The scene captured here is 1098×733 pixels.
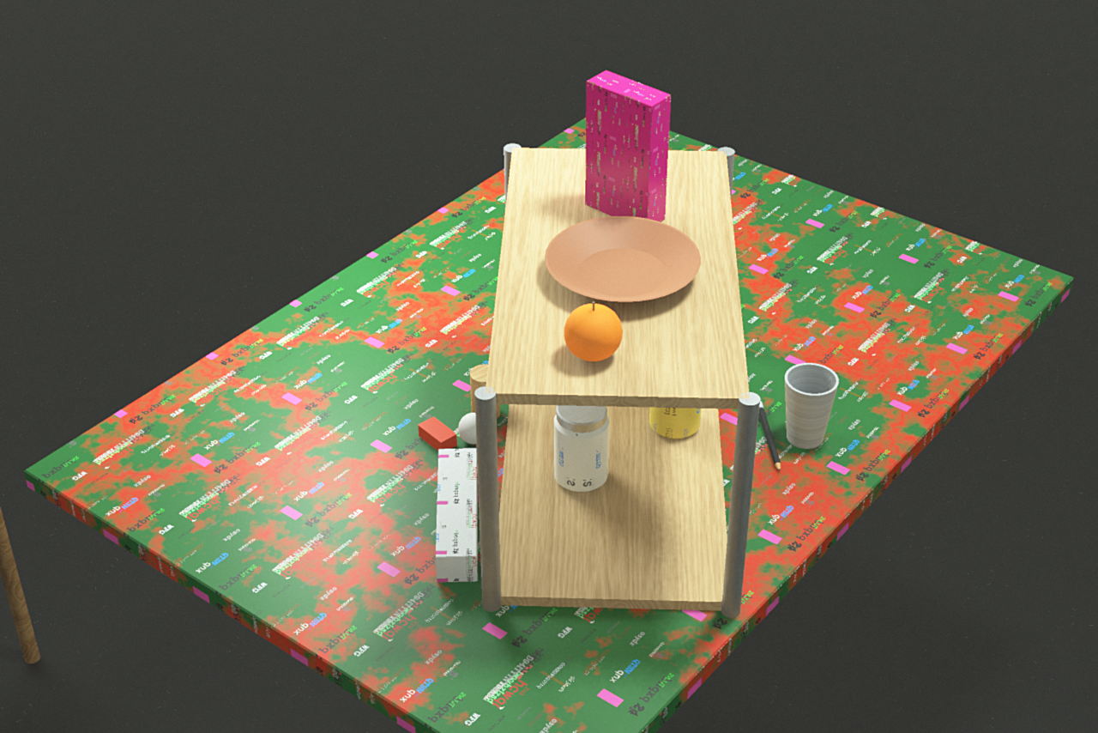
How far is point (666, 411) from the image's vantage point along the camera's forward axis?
6.827ft

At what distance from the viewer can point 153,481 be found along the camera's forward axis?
2.069 m

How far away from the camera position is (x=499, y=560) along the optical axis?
6.066ft

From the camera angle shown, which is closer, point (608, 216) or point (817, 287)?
point (608, 216)

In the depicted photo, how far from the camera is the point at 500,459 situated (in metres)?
2.101

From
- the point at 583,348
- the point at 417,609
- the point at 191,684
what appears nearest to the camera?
the point at 583,348

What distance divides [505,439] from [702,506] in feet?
0.928

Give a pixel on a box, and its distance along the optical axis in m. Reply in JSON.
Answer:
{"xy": [626, 148], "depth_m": 1.916}

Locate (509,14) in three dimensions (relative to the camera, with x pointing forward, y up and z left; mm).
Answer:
(5274, 1116, 124)

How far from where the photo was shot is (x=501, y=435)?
2139mm

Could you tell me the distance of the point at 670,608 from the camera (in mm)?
1889

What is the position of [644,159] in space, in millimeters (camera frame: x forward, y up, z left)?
(1906, 237, -110)

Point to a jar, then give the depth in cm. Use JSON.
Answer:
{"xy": [581, 446], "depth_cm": 197.9}

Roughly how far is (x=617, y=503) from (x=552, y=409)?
198 mm

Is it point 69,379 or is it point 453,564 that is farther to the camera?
point 69,379

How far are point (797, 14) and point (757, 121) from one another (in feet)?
2.398

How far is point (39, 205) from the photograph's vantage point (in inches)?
171.29

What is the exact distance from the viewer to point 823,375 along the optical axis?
2.104 meters

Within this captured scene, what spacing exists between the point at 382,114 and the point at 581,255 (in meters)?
2.942
